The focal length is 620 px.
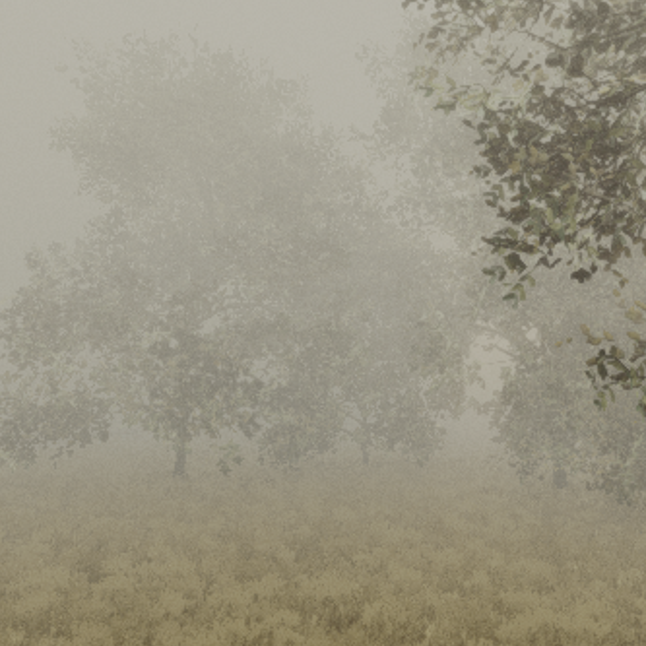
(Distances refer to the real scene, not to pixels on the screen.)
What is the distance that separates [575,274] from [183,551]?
12409 mm

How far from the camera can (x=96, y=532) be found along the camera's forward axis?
1595 cm

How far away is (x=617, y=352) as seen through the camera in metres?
6.28

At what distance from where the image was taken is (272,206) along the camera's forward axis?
2192cm

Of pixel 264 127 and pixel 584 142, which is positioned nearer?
pixel 584 142

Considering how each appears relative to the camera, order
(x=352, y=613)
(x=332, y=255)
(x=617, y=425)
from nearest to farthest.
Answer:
(x=352, y=613) < (x=617, y=425) < (x=332, y=255)

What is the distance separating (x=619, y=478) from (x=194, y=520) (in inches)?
451

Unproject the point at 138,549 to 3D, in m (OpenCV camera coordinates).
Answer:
(-3.61, 4.47, 14.65)

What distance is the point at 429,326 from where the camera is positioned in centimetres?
1933

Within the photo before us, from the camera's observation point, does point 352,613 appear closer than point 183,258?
Yes

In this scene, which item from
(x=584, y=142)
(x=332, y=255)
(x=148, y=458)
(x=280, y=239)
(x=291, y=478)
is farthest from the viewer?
(x=148, y=458)

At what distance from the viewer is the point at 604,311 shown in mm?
17665

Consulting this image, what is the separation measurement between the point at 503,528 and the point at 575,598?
558 centimetres

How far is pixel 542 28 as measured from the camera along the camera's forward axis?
64.1ft

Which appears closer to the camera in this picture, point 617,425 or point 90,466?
point 617,425

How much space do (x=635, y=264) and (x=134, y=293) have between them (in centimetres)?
1809

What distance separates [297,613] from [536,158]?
288 inches

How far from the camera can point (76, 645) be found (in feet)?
29.6

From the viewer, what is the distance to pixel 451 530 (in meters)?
15.8

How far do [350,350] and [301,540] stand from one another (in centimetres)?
886

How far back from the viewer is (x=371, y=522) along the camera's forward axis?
17300 mm

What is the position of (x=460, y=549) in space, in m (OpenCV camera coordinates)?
(2.81, 4.36, 12.91)
